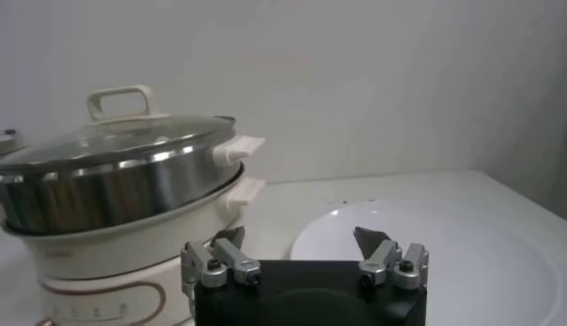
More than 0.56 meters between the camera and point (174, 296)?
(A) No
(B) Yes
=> A
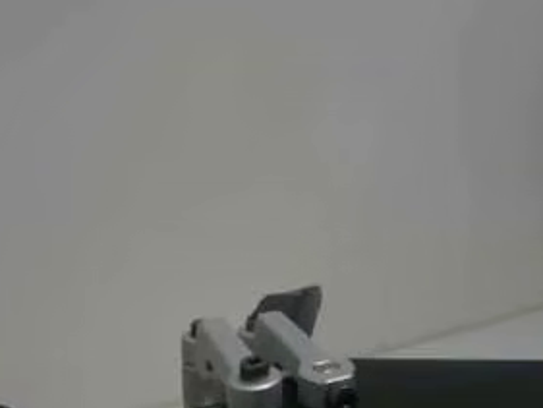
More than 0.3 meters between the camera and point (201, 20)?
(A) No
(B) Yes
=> B
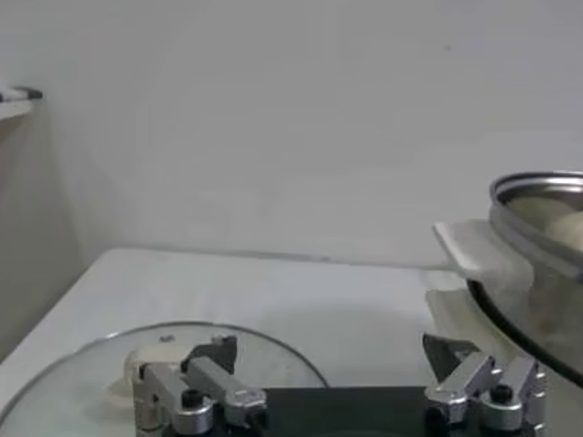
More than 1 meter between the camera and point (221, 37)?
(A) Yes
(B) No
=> B
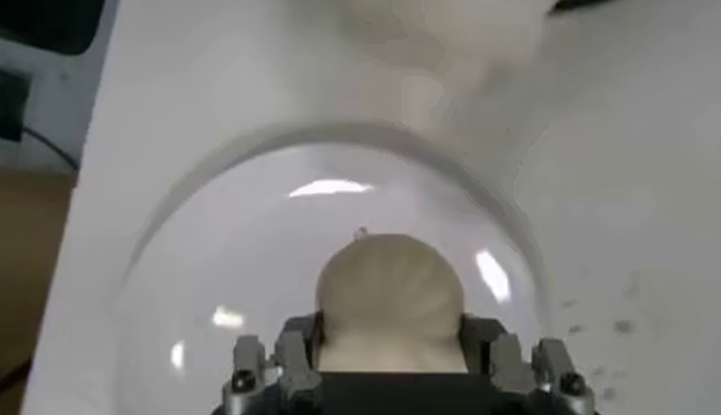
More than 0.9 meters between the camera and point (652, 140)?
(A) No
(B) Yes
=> A
